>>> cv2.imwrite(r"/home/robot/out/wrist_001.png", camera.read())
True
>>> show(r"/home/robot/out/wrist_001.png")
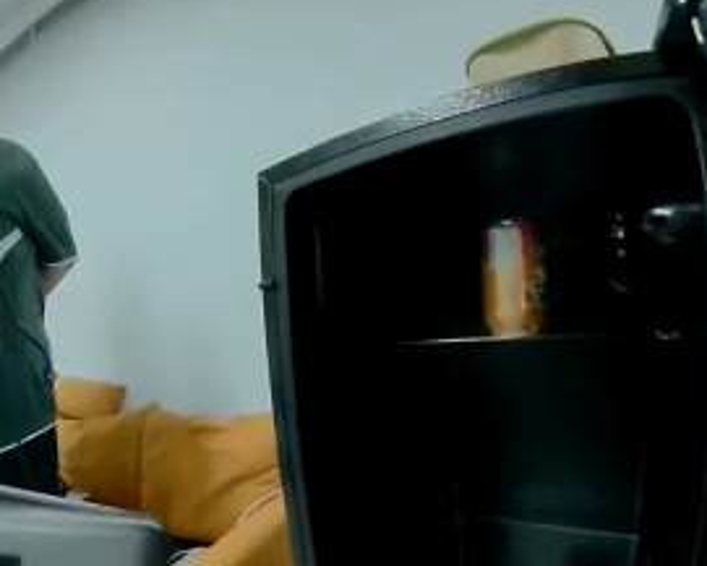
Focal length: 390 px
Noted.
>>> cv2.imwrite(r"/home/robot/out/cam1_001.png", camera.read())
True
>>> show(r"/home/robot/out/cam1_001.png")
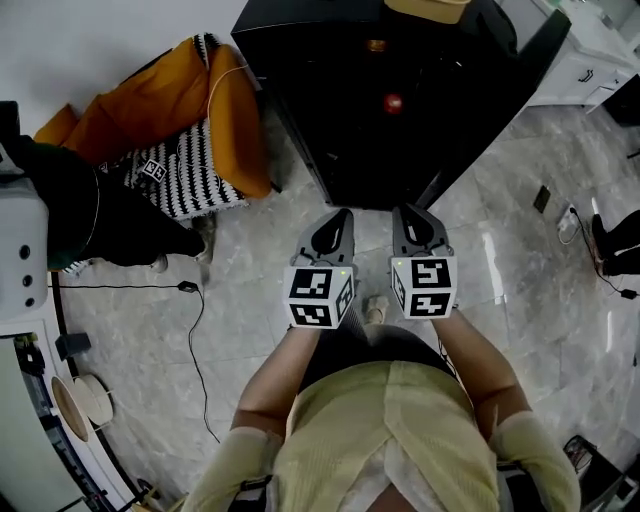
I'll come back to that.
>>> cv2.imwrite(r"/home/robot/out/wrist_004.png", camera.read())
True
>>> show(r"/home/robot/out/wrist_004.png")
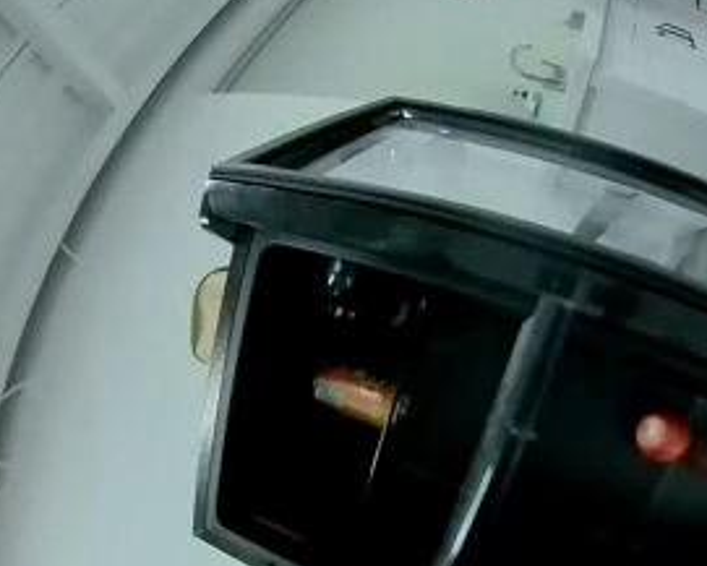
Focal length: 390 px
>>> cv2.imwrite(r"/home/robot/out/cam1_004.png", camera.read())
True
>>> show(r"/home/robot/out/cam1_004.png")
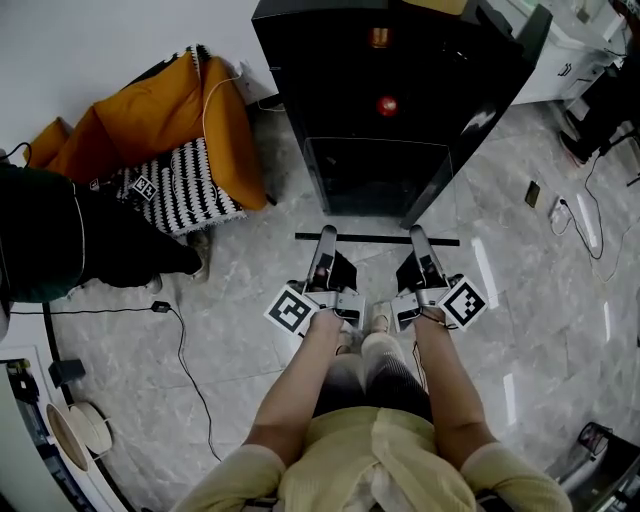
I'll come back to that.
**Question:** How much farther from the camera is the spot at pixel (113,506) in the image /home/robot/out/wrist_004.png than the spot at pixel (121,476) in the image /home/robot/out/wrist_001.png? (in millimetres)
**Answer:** 186 millimetres

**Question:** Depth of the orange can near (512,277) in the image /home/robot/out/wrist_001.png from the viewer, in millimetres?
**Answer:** Around 343 millimetres

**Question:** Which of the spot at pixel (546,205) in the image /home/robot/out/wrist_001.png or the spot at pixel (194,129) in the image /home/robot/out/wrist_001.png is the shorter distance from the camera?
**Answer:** The spot at pixel (546,205) in the image /home/robot/out/wrist_001.png

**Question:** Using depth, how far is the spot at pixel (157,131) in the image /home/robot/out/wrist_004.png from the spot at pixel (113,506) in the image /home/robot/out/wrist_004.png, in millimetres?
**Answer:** Around 1724 millimetres

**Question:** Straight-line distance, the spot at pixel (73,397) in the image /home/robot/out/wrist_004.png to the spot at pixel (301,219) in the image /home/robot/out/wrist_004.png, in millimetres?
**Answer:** Around 1656 millimetres

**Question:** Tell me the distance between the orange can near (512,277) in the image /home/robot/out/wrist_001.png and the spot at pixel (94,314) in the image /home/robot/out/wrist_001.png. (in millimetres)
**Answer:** Around 1561 millimetres

